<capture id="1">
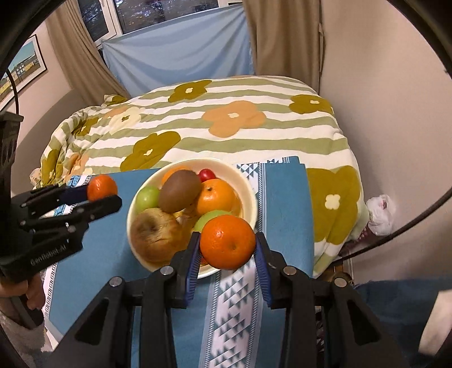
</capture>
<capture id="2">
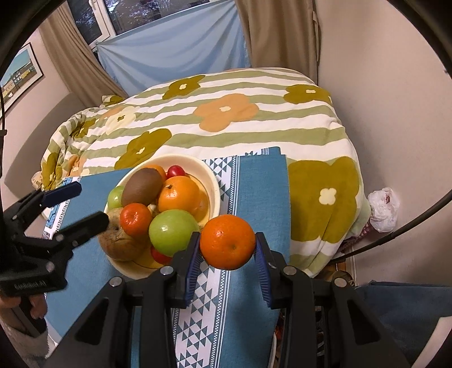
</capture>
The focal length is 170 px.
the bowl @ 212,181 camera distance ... 23 cm
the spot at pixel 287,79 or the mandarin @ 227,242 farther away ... the spot at pixel 287,79
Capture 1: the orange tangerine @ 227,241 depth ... 10 cm
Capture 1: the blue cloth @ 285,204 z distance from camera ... 25 cm
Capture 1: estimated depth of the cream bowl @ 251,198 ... 23 cm
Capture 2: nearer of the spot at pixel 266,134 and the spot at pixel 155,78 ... the spot at pixel 266,134
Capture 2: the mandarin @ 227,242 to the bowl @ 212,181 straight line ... 13 cm
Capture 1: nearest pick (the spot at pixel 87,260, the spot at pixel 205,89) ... the spot at pixel 87,260
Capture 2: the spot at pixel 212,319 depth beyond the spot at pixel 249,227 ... 5 cm
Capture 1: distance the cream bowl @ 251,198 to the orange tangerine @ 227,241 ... 14 cm
